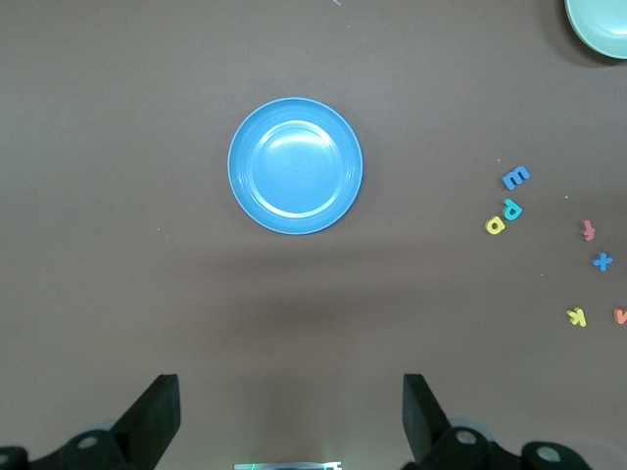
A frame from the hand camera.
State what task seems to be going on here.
Possibly picking up small letter pieces
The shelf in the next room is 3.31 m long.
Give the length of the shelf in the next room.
3.31 m
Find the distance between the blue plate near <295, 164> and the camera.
56.8 centimeters
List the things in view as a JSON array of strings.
["blue plate", "light teal dish", "small colorful letter-shaped pieces", "small blue plus-shaped piece", "black gripper fingers", "gray surface"]
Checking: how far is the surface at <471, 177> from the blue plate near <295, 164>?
27.0 centimeters
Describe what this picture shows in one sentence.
A blue plate sits on a gray surface with small colorful letter and symbol pieces to its right, part of a light teal dish in the top right corner, and black gripper fingers at the bottom edge.
